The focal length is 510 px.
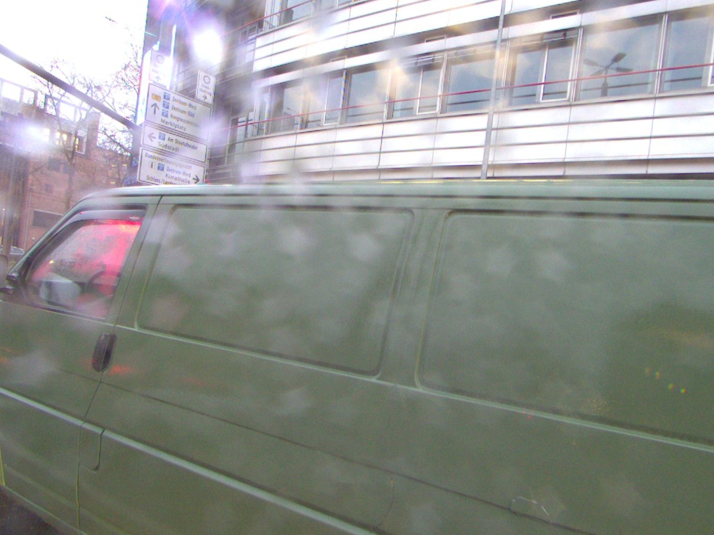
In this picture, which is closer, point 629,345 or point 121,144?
point 629,345

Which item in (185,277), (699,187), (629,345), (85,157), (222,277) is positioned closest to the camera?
(629,345)

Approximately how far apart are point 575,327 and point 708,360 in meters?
0.28

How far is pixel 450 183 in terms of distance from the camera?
5.46 feet

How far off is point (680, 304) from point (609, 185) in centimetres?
39

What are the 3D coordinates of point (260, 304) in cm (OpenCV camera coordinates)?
(-31, 12, 162)

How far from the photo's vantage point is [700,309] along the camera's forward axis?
3.98 feet

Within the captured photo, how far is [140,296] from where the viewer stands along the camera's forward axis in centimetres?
207

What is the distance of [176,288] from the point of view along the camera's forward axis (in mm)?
1989

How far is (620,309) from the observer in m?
1.17

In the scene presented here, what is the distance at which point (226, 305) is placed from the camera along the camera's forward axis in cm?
178

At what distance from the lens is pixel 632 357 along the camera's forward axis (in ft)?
4.14

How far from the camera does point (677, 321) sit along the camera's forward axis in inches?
44.4

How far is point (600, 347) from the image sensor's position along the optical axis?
3.80ft

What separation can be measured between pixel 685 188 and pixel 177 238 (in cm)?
176

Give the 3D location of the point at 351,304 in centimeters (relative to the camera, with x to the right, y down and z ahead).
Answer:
(-2, 10, 148)

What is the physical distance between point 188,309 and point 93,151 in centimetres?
1505

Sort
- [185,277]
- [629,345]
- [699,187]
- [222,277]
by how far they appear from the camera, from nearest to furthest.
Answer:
1. [629,345]
2. [699,187]
3. [222,277]
4. [185,277]

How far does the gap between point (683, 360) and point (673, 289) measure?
9.4 inches

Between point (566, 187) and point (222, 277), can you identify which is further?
point (222, 277)

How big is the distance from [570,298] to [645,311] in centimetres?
16

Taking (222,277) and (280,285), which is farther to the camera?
(222,277)

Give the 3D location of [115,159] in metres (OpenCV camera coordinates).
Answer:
(-7.17, -3.06, 15.18)
